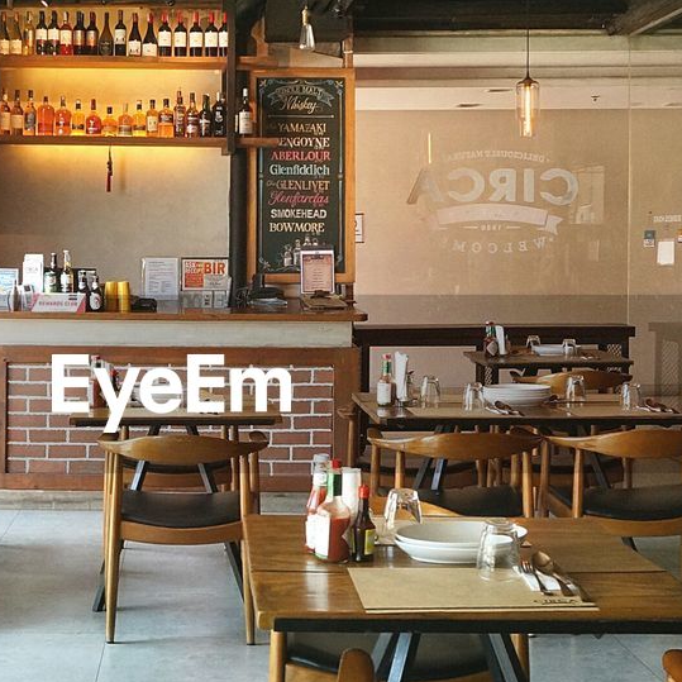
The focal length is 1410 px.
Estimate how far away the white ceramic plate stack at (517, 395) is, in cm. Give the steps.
Opposite edges: (481, 394), (552, 396)
Real span ≈ 29.1 cm
Apparent span = √((552 − 481)² + (396 − 394)²) = 71 px
Distance from the camera = focal length × real span / apparent span = 1410 × 29.1 / 71 = 577.9 cm
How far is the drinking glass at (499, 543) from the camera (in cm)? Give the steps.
Opposite edges: (492, 522), (492, 573)
Real span ≈ 9.9 cm
Apparent span = 573 − 522 = 51 px
Distance from the camera = focal length × real span / apparent span = 1410 × 9.9 / 51 = 273.7 cm
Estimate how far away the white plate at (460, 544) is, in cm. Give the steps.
Opposite edges: (393, 540), (524, 540)
Real span ≈ 26.7 cm
Apparent span = 524 − 393 = 131 px
Distance from the camera = focal length × real span / apparent span = 1410 × 26.7 / 131 = 287.4 cm
